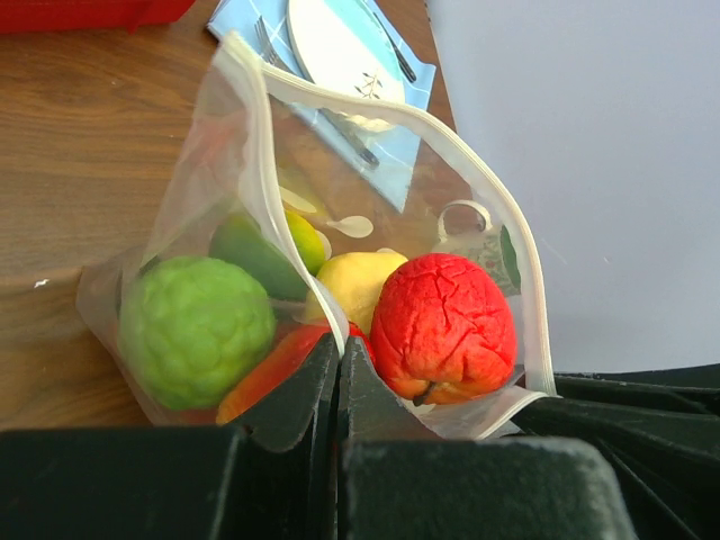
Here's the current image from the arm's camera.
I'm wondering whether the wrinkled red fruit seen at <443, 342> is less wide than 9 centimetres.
Yes.

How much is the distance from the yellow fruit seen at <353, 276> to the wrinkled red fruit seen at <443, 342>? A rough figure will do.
5 centimetres.

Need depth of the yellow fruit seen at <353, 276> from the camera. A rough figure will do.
20 centimetres.

